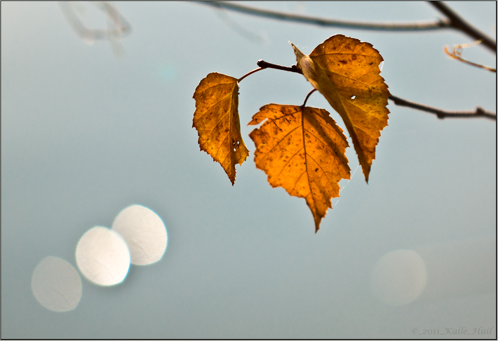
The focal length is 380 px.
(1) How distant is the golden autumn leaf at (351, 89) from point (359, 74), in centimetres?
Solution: about 0.6 centimetres
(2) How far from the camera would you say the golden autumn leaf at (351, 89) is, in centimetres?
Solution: about 12.5 centimetres
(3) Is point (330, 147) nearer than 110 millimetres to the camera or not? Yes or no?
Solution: no
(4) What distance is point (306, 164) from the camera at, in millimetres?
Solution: about 153 millimetres
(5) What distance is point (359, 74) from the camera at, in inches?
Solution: about 4.9 inches
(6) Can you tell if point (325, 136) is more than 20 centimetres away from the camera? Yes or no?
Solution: no
